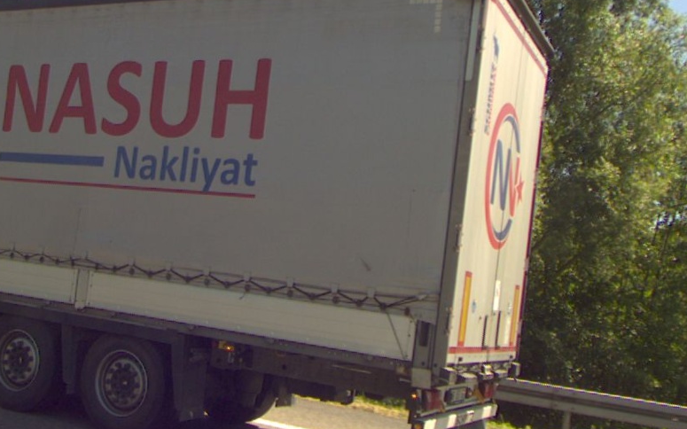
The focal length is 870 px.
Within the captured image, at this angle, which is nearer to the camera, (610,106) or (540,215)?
(540,215)

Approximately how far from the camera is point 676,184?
25986 millimetres

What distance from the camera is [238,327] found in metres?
7.28

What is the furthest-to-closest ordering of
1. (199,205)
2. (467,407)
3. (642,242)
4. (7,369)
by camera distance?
1. (642,242)
2. (7,369)
3. (199,205)
4. (467,407)

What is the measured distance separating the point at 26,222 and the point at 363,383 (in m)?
3.69

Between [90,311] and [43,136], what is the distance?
5.91 feet

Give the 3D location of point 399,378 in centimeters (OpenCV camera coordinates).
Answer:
(44, 129, 719)

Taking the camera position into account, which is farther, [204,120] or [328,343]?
[204,120]

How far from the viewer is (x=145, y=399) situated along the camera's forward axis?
7556mm

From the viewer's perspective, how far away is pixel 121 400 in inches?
303

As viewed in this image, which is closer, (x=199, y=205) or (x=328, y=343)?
(x=328, y=343)

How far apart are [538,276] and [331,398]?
3.14m

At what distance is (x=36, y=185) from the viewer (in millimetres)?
8391

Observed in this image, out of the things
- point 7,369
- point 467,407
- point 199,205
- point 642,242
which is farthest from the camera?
point 642,242

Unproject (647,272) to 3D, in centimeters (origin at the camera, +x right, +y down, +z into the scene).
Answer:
(1008, 196, 3151)

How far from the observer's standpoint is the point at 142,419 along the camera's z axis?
29.5 feet

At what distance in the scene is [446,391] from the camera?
699cm

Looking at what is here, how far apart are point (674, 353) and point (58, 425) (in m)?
22.2

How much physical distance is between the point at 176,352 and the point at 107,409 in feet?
2.66

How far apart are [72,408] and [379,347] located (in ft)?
10.3

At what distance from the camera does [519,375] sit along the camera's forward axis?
6.43m

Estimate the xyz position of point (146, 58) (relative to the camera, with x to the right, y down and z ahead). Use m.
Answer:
(-1.81, -1.39, 7.98)

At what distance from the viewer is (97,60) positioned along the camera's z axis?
8.24 meters
